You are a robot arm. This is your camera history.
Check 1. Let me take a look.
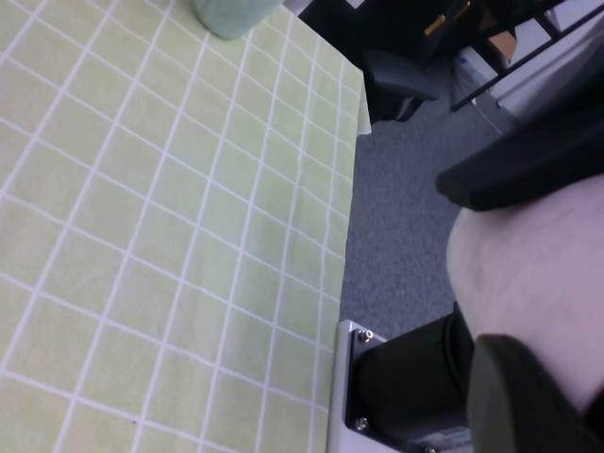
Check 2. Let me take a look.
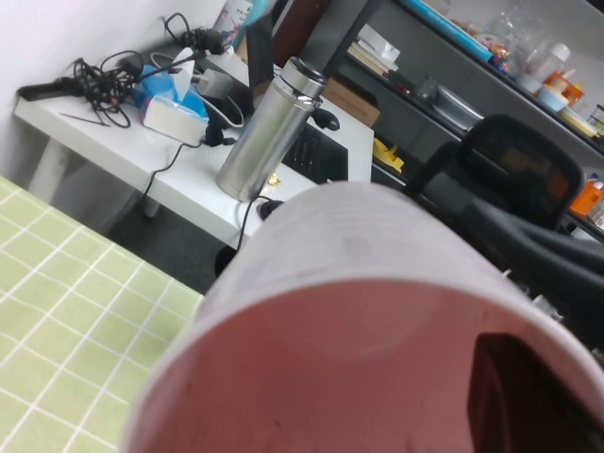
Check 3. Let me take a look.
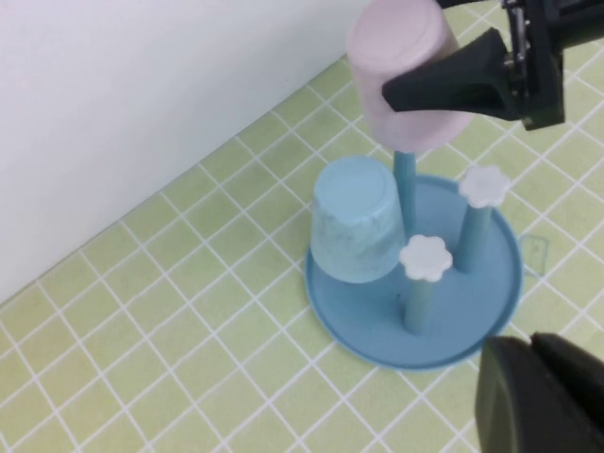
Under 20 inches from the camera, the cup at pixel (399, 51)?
yes
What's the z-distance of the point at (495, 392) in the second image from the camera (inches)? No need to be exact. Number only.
4
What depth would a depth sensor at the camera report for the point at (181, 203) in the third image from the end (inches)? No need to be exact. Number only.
15
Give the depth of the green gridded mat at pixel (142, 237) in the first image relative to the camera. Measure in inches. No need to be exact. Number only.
14
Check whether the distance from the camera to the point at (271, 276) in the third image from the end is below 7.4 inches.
no
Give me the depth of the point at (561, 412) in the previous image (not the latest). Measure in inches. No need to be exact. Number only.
3
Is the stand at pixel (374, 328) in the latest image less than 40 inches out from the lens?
yes
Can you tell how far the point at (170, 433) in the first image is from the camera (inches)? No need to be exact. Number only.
12
